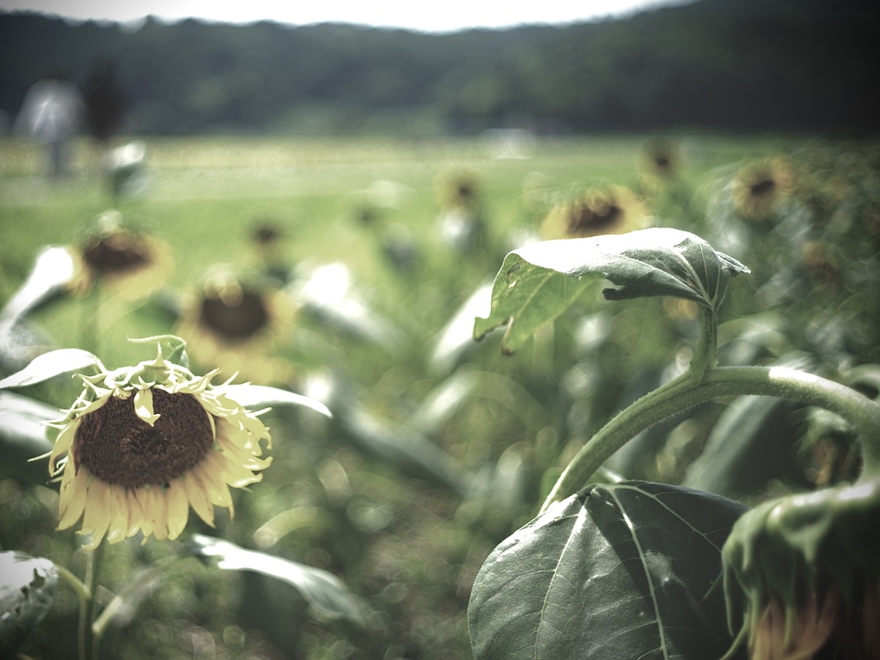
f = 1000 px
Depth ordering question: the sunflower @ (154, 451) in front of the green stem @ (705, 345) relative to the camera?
no
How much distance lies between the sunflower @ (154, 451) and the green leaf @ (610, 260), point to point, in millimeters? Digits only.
392
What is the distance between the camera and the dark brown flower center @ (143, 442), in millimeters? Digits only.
789
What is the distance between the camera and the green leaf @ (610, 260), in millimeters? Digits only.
666
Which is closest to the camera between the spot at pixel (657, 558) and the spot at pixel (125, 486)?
spot at pixel (657, 558)
